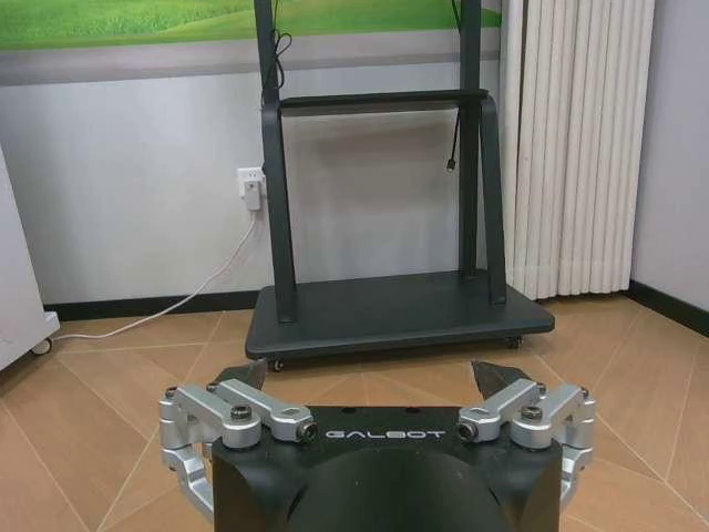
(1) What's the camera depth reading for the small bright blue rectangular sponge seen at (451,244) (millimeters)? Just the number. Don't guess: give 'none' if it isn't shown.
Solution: none
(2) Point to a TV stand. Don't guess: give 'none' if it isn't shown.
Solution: (388,311)
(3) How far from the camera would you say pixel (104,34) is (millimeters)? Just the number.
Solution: 1145
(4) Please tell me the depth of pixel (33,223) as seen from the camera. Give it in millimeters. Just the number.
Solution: 1271
